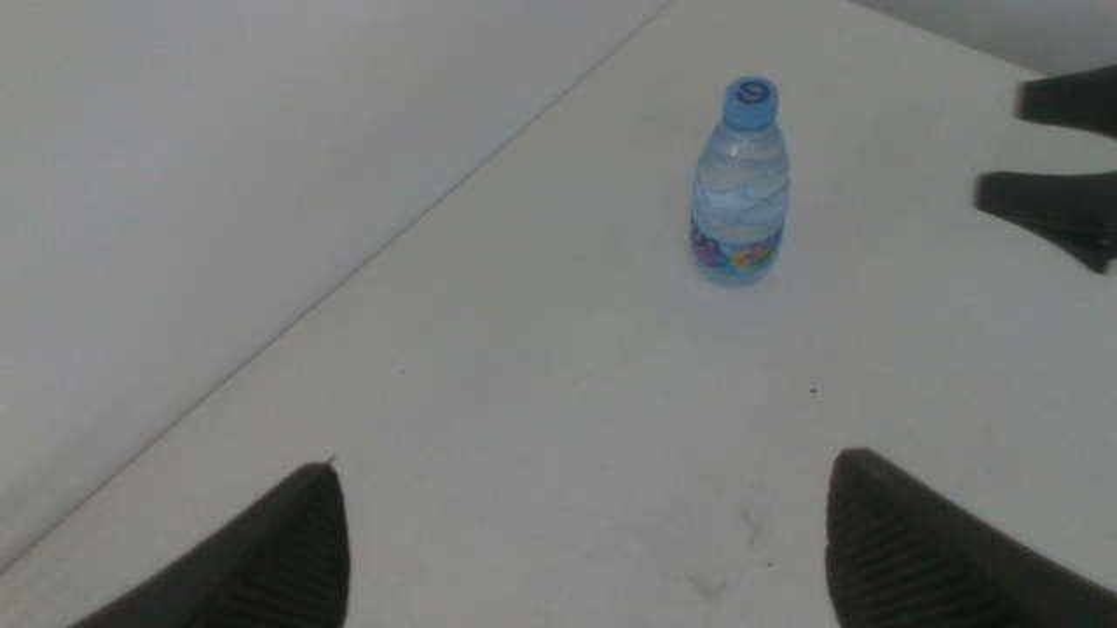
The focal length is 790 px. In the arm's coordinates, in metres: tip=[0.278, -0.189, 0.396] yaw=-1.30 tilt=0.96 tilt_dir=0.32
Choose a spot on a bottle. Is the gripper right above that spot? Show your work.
Bottle: at (742, 180)
Where the gripper would land: below the image
Error right in the image ≈ 0.091 m
Error up in the image ≈ 0.297 m
Image right, in the arm's axes = (cos(yaw), sin(yaw)) = (cos(-1.30), sin(-1.30)) = (0.267, -0.964)
Image up, in the arm's axes = (-sin(yaw), cos(yaw)) = (0.964, 0.267)
Move = error right × image right + error up × image up = 0.091 × (0.267, -0.964) + 0.297 × (0.964, 0.267) = (0.311, -0.008) m
Target = tip + move = (0.278, -0.189) + (0.311, -0.008) = (0.589, -0.197) m
Length of the move = √(0.311² + (-0.008)²) = 0.311 m
Lined up (within 0.02 m)? 0.311 ≥ 0.02, so no
